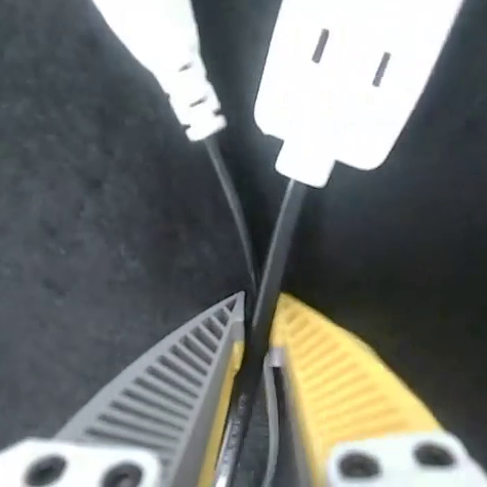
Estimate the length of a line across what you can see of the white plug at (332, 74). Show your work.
True size: about 3.4 cm
Edges: (267, 56), (417, 99)
Size in pixels = sqrt((417 - 267)^2 + (99 - 56)^2) = 156 px
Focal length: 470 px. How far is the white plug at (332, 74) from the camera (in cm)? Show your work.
Distance from the camera = focal length * true size / size in pixels = 470 * 3.4 / 156 = 10.2 cm
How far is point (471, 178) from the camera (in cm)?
12.0
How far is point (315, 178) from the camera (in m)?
0.109
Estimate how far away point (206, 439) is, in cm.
9.2
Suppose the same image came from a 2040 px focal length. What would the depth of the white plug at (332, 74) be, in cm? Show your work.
Distance from the camera = focal length * true size / size in pixels = 2040 * 3.4 / 156 = 44.5 cm
